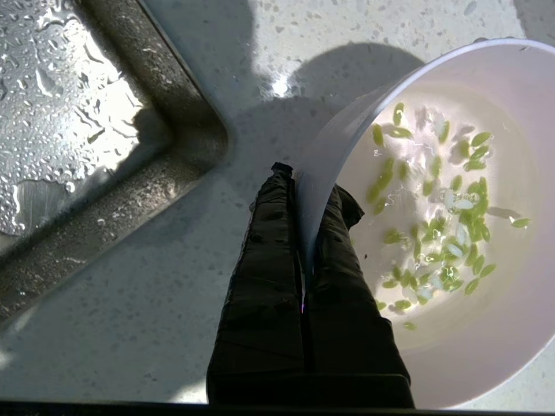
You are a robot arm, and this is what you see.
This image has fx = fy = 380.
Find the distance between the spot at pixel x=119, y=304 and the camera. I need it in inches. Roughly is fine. 7 in
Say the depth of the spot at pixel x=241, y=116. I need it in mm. 176 mm
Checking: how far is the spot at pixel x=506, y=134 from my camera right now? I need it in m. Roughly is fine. 0.17 m
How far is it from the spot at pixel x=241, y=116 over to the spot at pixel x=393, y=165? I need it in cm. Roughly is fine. 7 cm
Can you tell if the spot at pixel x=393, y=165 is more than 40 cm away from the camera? nope
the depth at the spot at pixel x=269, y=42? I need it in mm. 174 mm
